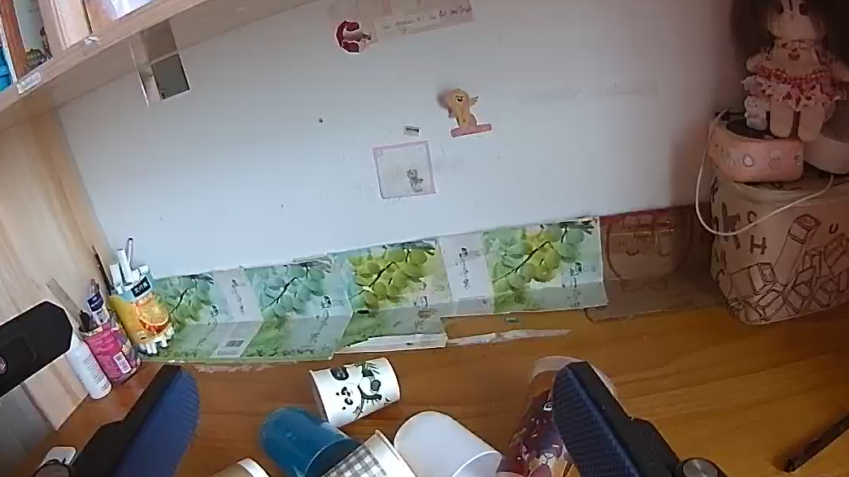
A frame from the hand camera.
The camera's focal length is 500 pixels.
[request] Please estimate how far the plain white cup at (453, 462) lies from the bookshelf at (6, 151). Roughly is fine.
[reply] 73 cm
